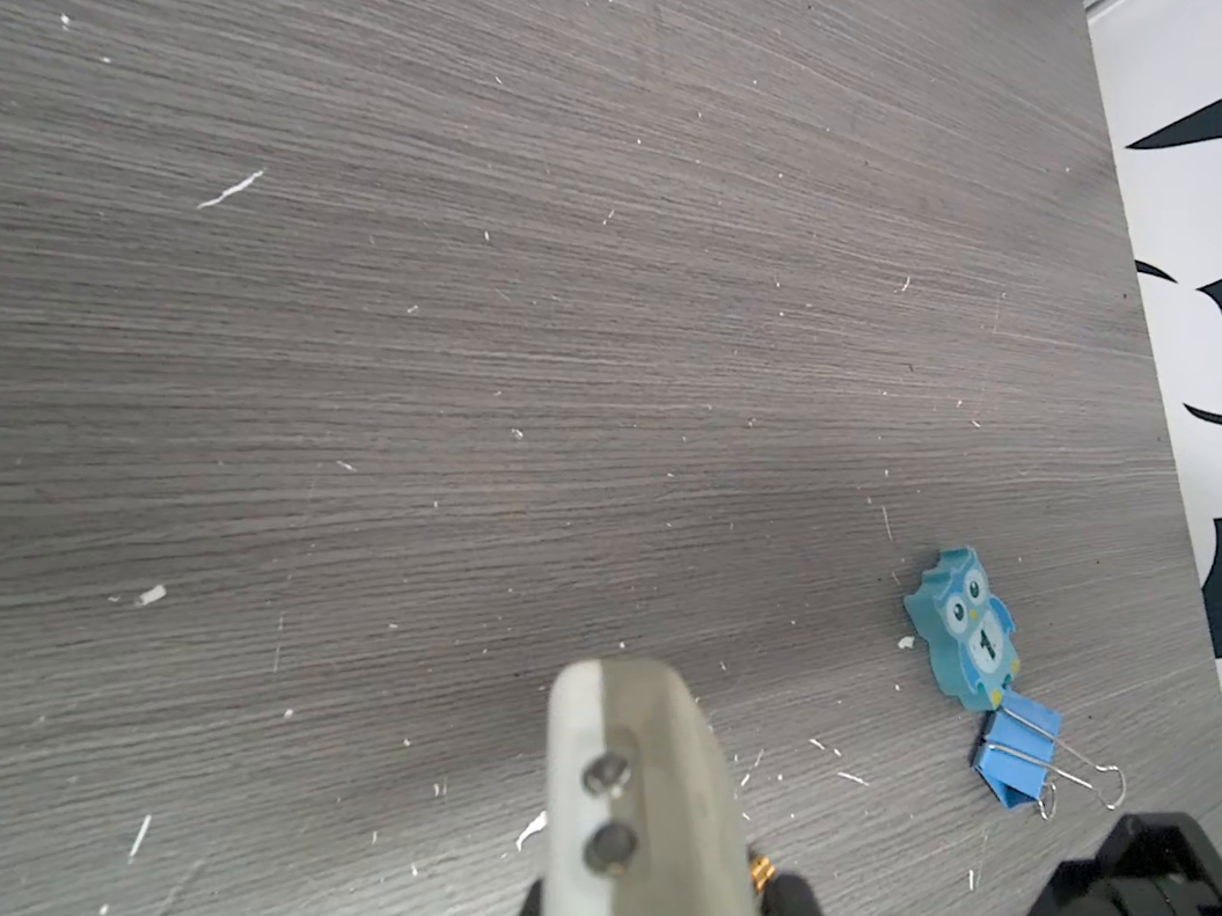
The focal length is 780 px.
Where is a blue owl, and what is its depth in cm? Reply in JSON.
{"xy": [961, 617], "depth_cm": 39.2}
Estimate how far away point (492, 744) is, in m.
0.258
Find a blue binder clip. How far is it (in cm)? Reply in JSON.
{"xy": [1016, 748], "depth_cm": 40.5}
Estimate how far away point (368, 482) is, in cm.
24.9
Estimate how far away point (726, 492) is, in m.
0.339
